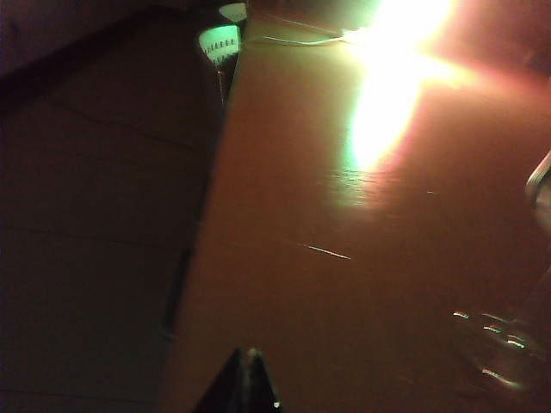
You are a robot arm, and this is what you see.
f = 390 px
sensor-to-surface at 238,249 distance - 37.3 centimeters
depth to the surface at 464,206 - 52.7 centimeters
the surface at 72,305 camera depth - 111.5 centimeters
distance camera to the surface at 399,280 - 37.4 centimeters
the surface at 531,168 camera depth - 69.0 centimeters
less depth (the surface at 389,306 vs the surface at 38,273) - the surface at 389,306
